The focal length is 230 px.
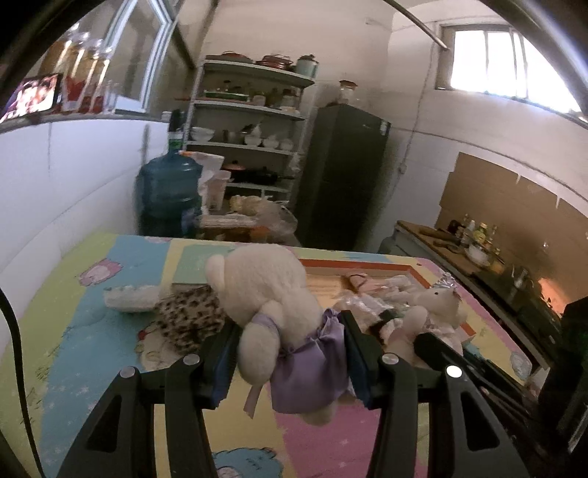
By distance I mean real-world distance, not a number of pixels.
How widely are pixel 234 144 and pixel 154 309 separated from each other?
179.1 cm

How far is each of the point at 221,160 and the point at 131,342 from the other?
1180 mm

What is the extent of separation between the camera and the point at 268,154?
1986 millimetres

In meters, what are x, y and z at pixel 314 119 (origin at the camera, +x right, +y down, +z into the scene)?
(0.226, -1.387, 1.966)

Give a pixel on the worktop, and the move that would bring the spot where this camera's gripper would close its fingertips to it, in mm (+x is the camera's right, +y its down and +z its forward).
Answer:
(110, 338), offset (-213, 62, 58)

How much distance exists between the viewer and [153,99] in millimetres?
764

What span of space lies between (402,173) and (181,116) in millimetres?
1872

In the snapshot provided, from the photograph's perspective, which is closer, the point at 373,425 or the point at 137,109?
the point at 373,425

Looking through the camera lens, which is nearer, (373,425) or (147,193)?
(373,425)

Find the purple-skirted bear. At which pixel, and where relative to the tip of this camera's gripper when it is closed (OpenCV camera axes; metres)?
(272,305), offset (-0.008, -0.013, -0.032)

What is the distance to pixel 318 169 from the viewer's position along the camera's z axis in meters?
1.899

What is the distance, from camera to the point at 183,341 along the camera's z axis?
19.5cm

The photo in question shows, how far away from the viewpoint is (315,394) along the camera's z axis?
0.087 meters

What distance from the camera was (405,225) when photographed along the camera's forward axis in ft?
3.931

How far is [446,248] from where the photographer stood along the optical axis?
105.3 cm

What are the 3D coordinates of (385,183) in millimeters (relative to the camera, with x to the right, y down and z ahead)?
(936, -739, 2044)

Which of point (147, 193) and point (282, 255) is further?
point (147, 193)

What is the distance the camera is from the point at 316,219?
6.618 feet

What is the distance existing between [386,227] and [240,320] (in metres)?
2.202
